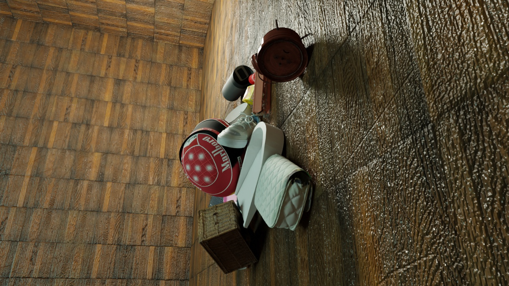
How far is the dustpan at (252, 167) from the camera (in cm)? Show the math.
Edge pixels: (281, 130), (243, 225)
True size across the line of sight ≈ 28.4 cm
Apparent size = √((281 - 243)² + (225 - 130)²) = 102 px
Focal length ≈ 360 px
Depth = focal length · true size / apparent size = 360 · 28.4 / 102 = 100.2 cm
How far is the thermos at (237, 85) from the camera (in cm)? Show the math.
Edge pixels: (249, 67), (226, 99)
True size across the line of sight ≈ 16.0 cm
Apparent size = √((249 - 226)² + (99 - 67)²) = 39 px
Depth = focal length · true size / apparent size = 360 · 16.0 / 39 = 147.7 cm
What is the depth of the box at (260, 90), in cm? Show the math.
Edge pixels: (261, 75), (259, 113)
True size across the line of sight ≈ 12.2 cm
Apparent size = √((261 - 259)² + (113 - 75)²) = 38 px
Depth = focal length · true size / apparent size = 360 · 12.2 / 38 = 115.6 cm
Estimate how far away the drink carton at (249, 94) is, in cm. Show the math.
Edge pixels: (253, 84), (249, 104)
True size across the line of sight ≈ 6.9 cm
Apparent size = √((253 - 249)² + (104 - 84)²) = 20 px
Depth = focal length · true size / apparent size = 360 · 6.9 / 20 = 124.2 cm
